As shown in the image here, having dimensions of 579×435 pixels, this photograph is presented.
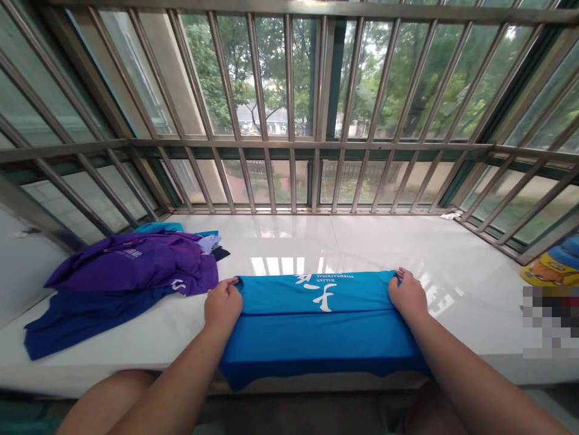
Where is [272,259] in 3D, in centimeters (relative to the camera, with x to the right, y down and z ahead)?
(-10.9, 36.9, 128.3)

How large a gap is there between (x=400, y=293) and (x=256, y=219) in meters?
0.75

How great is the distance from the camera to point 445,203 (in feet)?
3.01

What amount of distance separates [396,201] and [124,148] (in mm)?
1178

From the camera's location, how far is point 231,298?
48.1 cm

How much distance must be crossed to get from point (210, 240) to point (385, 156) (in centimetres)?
82.1

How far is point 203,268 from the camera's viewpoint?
2.080ft

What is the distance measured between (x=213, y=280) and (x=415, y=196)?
975 mm

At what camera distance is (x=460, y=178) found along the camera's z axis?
0.82 m

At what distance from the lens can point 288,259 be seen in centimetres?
128.1

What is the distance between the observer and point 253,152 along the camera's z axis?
2.626 feet

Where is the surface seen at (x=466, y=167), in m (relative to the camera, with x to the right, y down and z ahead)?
(0.826, -0.306, 0.775)

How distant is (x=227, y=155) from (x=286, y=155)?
0.821 feet

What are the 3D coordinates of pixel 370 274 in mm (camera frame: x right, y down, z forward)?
(253, 235, 568)

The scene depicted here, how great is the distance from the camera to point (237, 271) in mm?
1380

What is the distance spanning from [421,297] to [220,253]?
63.8 centimetres

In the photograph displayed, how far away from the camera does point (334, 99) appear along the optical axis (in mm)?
626

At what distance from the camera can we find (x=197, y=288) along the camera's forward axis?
0.59m
